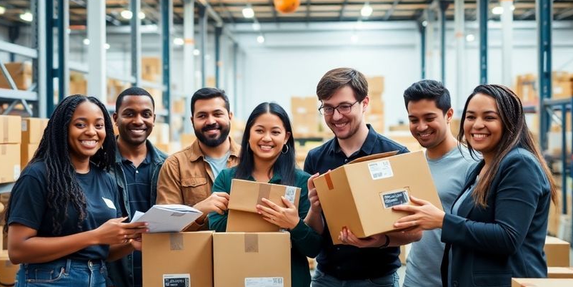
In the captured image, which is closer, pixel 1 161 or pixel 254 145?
pixel 254 145

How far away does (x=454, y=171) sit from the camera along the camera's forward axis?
237 cm

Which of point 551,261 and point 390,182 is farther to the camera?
point 551,261

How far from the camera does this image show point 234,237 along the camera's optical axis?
2117 mm

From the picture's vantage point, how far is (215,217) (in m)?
2.30

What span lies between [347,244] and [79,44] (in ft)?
62.2

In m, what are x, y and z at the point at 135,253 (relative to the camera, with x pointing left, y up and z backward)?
(0.73, -0.53, -2.67)

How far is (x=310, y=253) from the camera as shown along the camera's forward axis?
7.12 ft

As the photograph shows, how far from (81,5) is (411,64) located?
1054 centimetres

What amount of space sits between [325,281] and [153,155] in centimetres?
114

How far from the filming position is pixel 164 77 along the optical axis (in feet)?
36.0

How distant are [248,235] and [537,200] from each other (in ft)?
3.33

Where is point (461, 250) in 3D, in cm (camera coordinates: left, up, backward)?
(-61, -37, -196)

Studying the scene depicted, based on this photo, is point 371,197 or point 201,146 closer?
point 371,197

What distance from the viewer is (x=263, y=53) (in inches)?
767

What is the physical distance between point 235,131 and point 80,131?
34.5ft

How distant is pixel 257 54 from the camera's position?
19551 mm

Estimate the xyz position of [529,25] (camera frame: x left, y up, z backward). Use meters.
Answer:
(-7.80, 3.78, -18.03)

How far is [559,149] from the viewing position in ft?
28.1

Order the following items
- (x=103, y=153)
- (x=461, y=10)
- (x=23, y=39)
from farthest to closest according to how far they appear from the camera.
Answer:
(x=23, y=39)
(x=461, y=10)
(x=103, y=153)

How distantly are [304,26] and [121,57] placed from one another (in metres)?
6.69

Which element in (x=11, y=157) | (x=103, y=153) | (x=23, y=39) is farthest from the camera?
(x=23, y=39)

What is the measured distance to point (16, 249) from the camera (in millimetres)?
1921
